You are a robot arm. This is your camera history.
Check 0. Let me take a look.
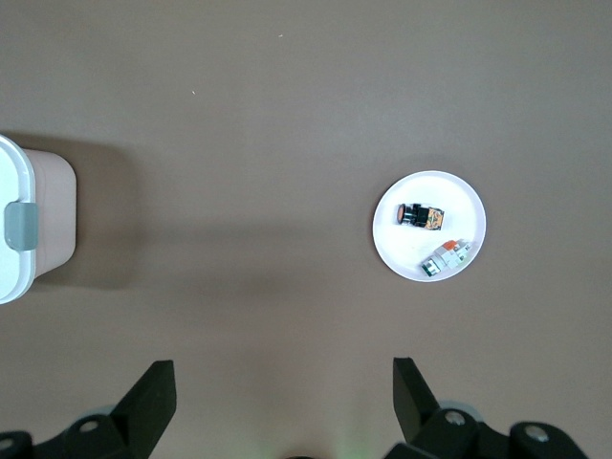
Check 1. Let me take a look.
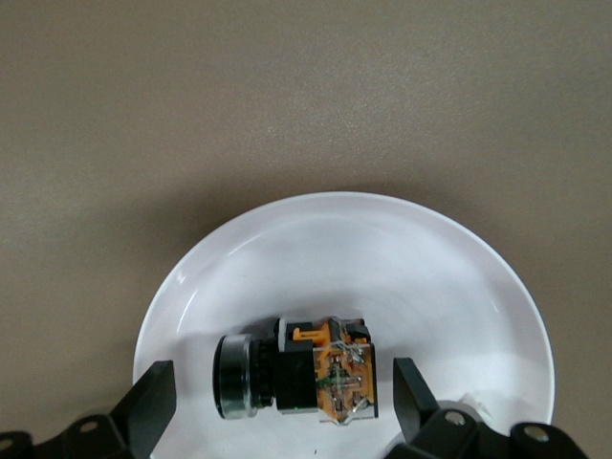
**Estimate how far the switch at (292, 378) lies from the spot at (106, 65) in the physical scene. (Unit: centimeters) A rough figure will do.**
15 centimeters

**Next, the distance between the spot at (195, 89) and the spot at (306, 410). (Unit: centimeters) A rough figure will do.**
14 centimeters

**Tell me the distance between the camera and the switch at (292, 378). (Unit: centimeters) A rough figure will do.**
15 centimeters

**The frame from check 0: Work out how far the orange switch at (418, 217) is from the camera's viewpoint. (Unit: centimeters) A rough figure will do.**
59 centimeters

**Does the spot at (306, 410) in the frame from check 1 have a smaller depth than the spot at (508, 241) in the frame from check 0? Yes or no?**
Yes

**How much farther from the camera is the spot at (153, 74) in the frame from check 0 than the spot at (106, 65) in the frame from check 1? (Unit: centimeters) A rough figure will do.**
44 centimeters

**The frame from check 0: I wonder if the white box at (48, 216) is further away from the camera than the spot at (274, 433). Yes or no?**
No

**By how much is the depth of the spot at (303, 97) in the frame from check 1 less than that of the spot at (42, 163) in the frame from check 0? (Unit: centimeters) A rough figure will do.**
38 centimeters

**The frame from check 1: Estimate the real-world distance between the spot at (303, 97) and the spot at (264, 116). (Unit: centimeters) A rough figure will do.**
2 centimeters

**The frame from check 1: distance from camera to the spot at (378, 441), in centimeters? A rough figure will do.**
18 centimeters

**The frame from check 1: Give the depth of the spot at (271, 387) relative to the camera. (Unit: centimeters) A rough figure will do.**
15 centimeters

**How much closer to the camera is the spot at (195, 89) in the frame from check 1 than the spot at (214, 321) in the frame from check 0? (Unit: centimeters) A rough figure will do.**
51 centimeters

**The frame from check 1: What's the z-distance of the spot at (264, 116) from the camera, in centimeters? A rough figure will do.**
16 centimeters

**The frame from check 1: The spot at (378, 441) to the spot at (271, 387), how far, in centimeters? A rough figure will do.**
7 centimeters

